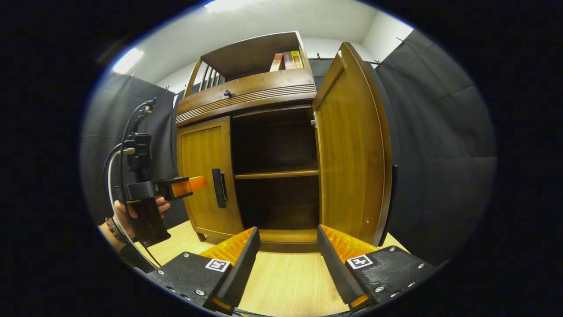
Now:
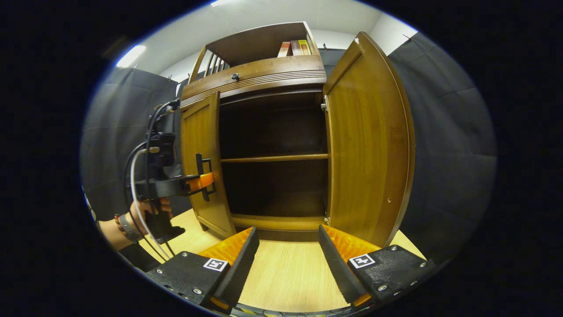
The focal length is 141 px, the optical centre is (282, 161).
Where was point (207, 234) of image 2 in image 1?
[205, 244]
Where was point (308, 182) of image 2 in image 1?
[304, 194]
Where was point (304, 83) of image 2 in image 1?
[295, 99]
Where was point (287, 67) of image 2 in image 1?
[279, 82]
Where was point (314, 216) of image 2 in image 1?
[308, 229]
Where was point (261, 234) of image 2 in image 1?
[258, 245]
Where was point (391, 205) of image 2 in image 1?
[369, 222]
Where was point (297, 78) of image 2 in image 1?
[289, 93]
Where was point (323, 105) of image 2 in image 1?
[312, 122]
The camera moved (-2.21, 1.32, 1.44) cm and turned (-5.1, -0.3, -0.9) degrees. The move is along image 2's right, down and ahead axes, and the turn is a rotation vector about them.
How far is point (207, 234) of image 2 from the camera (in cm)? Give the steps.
Match in image 1: (205, 244)
Lens distortion: too large to triangulate
Estimated depth: about 53.5 cm
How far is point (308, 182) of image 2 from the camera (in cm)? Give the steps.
Match in image 1: (304, 194)
Lens distortion: small
Without the rotation = (304, 194) rotated by (5.1, 0.3, 0.9) degrees = (304, 181)
Disparity in x = 304 - 308 = -4 px, too small to triangulate
Estimated depth: about 82.4 cm
